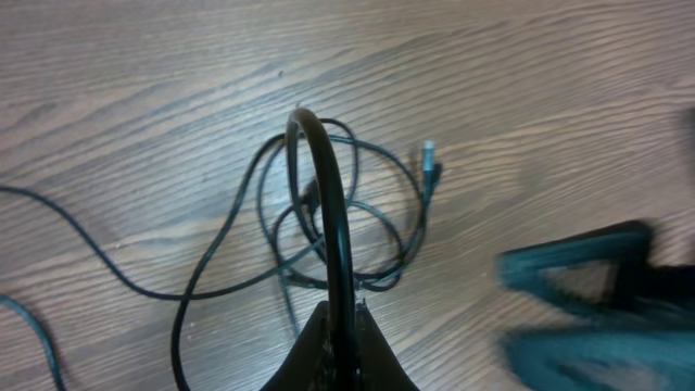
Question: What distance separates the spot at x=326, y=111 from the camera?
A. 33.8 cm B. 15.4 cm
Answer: A.

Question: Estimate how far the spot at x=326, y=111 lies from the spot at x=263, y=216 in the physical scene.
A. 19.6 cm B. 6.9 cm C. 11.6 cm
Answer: C.

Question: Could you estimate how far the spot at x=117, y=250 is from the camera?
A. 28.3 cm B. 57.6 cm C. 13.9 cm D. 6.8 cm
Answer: A.

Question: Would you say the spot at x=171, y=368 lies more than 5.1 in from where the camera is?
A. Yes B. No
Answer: A.

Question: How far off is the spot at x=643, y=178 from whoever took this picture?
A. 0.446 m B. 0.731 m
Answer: A.

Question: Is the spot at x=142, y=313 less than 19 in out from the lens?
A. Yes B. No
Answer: A.

